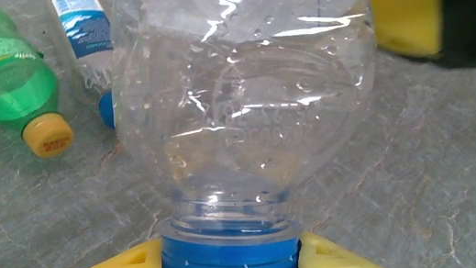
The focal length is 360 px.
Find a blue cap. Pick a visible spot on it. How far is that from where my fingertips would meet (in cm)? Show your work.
Where the fingertips would meet: pixel (233, 259), depth: about 9.4 cm
Blue cap: pixel (105, 111), depth: about 28.6 cm
Ahead = object depth - fingertip depth = 28.6 - 9.4 = 19.2 cm
Right of the fingertips: about -9.8 cm
Down from the fingertips: about -4.6 cm
Total distance = sqrt(ahead^2 + right^2 + down^2) = sqrt(19.2^2 + (-9.8)^2 + (-4.6)^2) = 22.0 cm
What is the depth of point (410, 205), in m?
0.343
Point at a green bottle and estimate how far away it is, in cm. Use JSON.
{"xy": [7, 79], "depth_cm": 26.1}
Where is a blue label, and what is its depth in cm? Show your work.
Position in the image: (83, 18)
Edge pixels: (64, 31), (105, 14)
Size in the image = sqrt((105 - 64)^2 + (31 - 14)^2) = 44 px
Actual size: about 4.0 cm
Distance = focal length * actual size / size in the image = 360 * 4.0 / 44 = 32.7 cm
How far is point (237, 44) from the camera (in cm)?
6.5
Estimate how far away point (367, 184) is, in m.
0.347
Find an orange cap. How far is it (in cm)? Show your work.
Position in the image: (48, 134)
Edge pixels: (30, 147), (67, 123)
Size in the image = sqrt((67 - 30)^2 + (147 - 123)^2) = 44 px
Actual size: about 3.0 cm
Distance = focal length * actual size / size in the image = 360 * 3.0 / 44 = 24.5 cm
